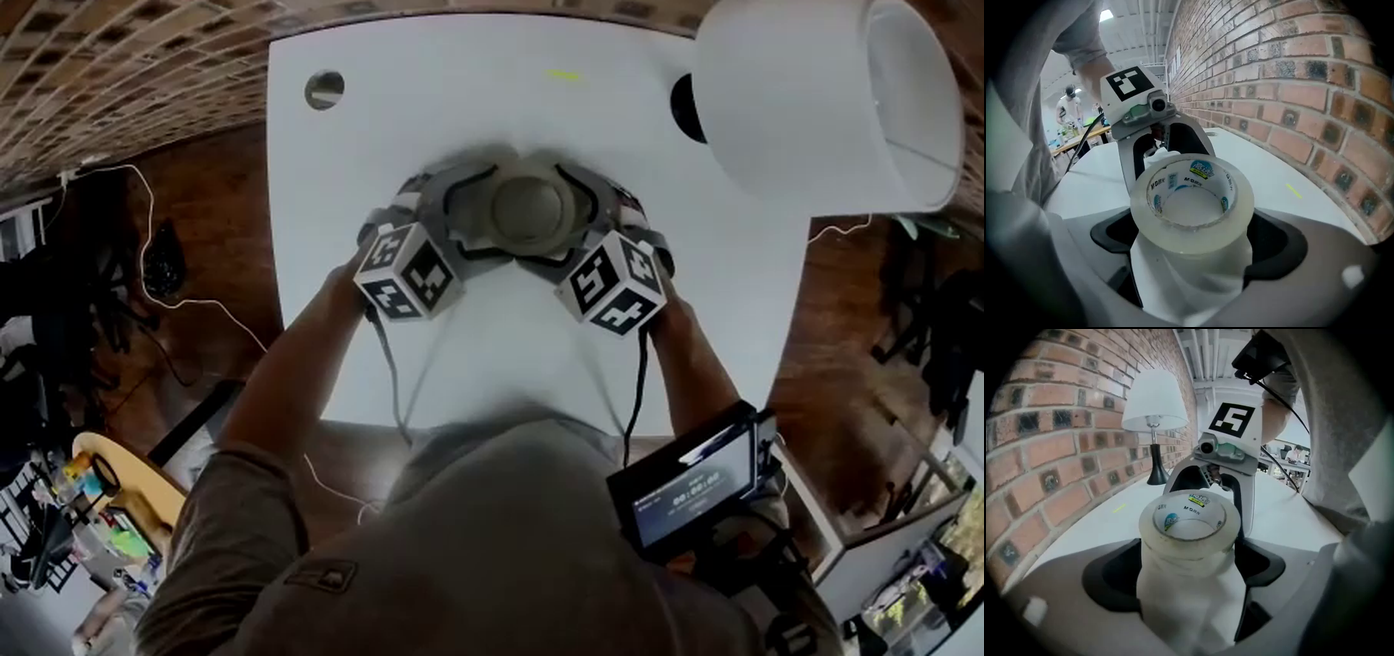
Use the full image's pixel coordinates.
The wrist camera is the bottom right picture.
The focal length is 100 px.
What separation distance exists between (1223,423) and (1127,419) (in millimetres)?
220

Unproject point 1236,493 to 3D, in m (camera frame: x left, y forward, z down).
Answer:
(-0.068, 0.130, 0.001)

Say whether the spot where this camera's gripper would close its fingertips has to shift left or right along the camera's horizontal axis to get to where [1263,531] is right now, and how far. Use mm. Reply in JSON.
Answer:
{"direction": "right", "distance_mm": 108}

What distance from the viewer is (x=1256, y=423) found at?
105 mm

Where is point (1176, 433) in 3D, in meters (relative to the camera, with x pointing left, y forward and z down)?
(0.113, 0.790, -0.534)

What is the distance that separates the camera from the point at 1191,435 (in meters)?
1.488

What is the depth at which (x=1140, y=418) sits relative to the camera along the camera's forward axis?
0.212 meters

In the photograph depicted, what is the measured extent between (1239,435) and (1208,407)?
301.8 centimetres

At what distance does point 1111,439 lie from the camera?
21.8 centimetres

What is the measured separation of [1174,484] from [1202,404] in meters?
3.334

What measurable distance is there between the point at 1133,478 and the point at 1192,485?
10.63 inches

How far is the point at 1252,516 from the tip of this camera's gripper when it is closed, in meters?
0.081

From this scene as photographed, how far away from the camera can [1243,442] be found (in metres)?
0.113

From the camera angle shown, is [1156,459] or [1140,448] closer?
[1156,459]

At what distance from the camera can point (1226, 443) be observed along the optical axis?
0.130 m

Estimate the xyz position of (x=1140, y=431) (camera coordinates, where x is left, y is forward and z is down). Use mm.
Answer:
(204, 338, -254)

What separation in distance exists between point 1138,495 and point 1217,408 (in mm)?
268

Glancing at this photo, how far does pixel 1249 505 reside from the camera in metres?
0.120

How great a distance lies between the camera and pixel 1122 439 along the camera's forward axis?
25.5cm

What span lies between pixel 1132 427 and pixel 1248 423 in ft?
1.083

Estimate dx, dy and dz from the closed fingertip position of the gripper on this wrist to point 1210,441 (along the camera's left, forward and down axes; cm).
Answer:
(-2.3, 1.8, -12.6)

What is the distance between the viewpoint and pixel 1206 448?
13.6 centimetres

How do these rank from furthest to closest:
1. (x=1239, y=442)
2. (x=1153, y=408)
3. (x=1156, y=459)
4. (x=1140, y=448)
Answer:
(x=1140, y=448) → (x=1156, y=459) → (x=1153, y=408) → (x=1239, y=442)

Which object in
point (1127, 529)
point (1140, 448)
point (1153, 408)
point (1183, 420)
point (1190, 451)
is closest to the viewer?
point (1127, 529)

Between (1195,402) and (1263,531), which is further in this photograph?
(1195,402)

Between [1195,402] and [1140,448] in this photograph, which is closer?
[1140,448]
